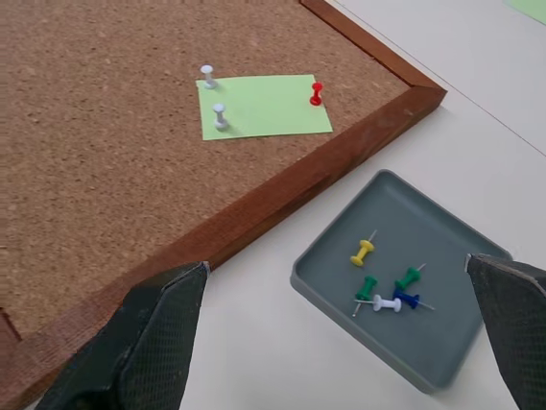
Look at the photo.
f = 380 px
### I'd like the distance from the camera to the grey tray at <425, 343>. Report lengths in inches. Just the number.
7.4

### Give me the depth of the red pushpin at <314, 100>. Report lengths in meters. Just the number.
0.238

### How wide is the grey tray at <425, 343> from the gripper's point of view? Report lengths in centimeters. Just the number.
9.4

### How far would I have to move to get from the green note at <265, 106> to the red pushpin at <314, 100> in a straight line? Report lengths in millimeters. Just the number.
32

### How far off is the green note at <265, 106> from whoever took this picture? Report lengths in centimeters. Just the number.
23.0

